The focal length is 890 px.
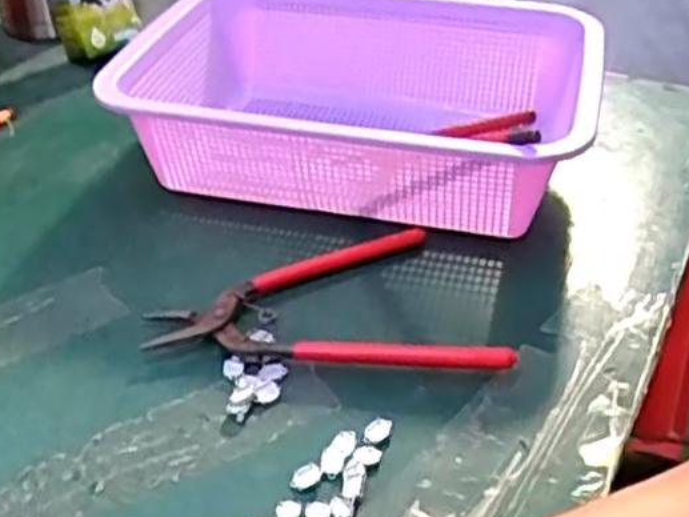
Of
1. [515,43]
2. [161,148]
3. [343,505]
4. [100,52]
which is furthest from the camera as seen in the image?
[100,52]

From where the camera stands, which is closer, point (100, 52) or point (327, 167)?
point (327, 167)

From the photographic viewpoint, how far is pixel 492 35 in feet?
1.843

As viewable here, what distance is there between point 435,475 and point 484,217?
6.17 inches

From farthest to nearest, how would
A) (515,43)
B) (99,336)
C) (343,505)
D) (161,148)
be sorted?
1. (515,43)
2. (161,148)
3. (99,336)
4. (343,505)

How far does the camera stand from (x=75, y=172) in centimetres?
52.9

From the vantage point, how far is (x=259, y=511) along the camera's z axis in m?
0.345

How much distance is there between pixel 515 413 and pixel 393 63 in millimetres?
286

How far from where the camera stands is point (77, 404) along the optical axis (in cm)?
39.1

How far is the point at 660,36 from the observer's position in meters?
0.979

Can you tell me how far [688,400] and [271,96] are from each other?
918mm

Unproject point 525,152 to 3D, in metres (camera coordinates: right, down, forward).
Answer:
(0.085, -0.050, 0.415)

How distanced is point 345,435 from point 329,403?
2.4 cm

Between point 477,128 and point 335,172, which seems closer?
point 335,172

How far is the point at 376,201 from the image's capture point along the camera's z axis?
47.1cm

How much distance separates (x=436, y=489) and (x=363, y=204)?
0.173 meters

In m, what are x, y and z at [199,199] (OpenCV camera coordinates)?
(-0.082, -0.034, 0.506)

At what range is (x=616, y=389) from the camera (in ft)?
1.291

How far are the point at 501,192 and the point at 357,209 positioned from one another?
80mm

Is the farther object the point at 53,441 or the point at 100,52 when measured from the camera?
the point at 100,52

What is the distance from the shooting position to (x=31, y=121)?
583mm

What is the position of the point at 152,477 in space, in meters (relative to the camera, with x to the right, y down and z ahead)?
(-0.077, 0.088, 0.361)

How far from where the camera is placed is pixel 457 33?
567 millimetres
